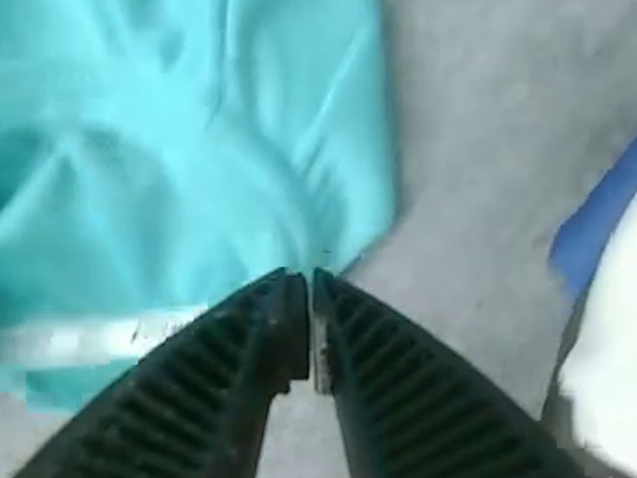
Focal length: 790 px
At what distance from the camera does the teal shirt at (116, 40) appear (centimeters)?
Roughly 17.1 centimeters.
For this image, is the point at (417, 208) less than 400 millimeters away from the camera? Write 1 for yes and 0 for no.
1
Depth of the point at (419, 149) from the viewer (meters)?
Roughly 0.190 meters.
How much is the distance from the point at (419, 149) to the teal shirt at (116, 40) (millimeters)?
Roughly 74 millimeters.
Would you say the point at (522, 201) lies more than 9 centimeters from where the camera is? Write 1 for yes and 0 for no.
1
